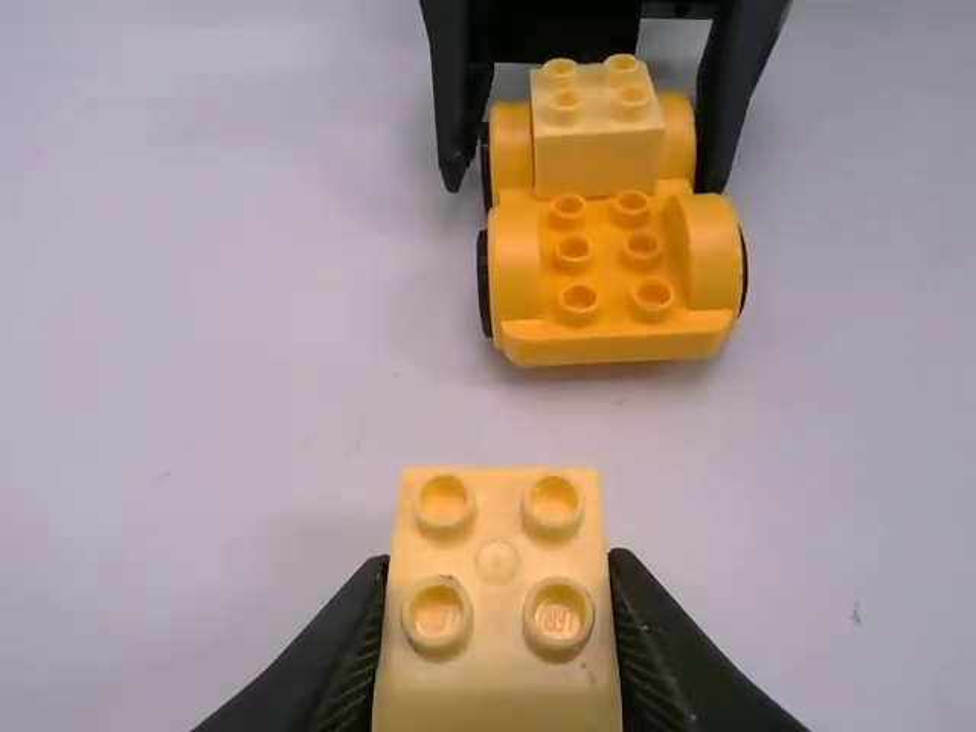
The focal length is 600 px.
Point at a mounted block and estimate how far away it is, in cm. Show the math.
Location: (597, 154)
Opposite edges: (533, 128), (666, 125)
Span in pixels = √((666 - 533)² + (128 - 125)²) = 133 px
Real span ≈ 3.1 cm
Distance from the camera = focal length · real span / span in pixels = 600 · 3.1 / 133 = 14.0 cm
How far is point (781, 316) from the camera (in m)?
0.154
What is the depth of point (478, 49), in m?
0.185
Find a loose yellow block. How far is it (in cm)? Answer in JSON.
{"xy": [497, 671], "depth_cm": 7.6}
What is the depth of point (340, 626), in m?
0.069
